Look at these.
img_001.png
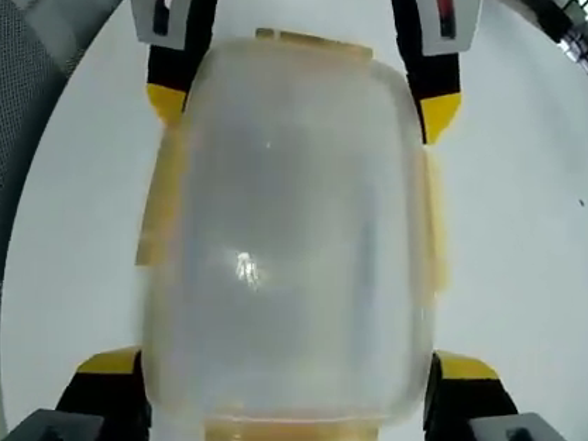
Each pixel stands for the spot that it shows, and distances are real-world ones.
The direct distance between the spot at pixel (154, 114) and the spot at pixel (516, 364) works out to 35.2 cm.
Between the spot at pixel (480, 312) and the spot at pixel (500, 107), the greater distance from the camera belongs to the spot at pixel (500, 107).
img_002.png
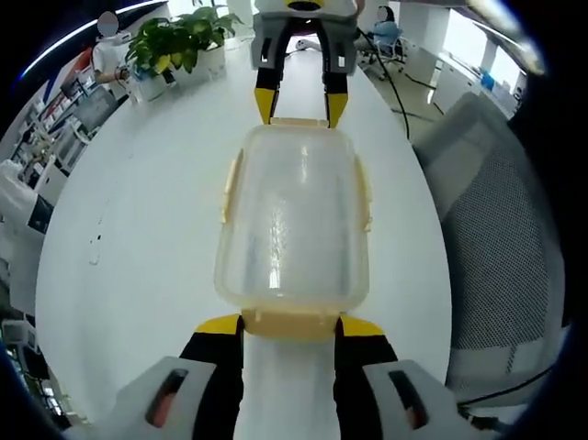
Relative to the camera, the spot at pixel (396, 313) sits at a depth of 18.1 cm.
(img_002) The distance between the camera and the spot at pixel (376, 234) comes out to 22.3 cm.
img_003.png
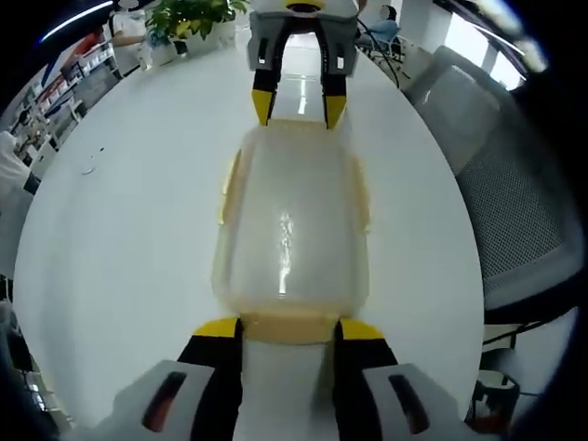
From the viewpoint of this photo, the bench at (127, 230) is 15.3 cm away.
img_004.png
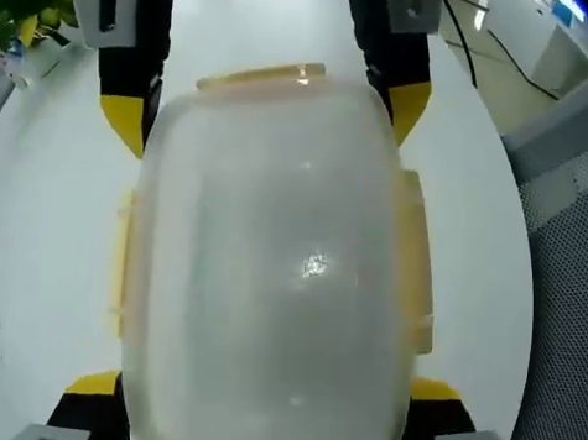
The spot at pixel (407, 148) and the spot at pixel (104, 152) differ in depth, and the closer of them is the spot at pixel (407, 148).
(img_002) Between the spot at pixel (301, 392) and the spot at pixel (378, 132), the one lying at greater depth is the spot at pixel (378, 132).
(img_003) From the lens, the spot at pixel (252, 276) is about 12.8 cm away.
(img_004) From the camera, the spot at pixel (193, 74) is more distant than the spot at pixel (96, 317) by 7.1 cm.
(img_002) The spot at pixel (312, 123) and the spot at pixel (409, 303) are 22.7 cm apart.
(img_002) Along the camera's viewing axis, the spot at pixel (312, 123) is 17.4 cm out.
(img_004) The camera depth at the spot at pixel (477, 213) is 15.7 cm.
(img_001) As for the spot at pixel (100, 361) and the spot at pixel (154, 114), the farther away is the spot at pixel (154, 114).
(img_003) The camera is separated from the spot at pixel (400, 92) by 30.6 cm.
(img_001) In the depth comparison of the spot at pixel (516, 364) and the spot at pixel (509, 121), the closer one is the spot at pixel (516, 364).
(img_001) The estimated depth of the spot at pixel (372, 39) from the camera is 24.5 cm.
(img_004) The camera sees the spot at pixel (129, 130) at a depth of 9.7 cm.
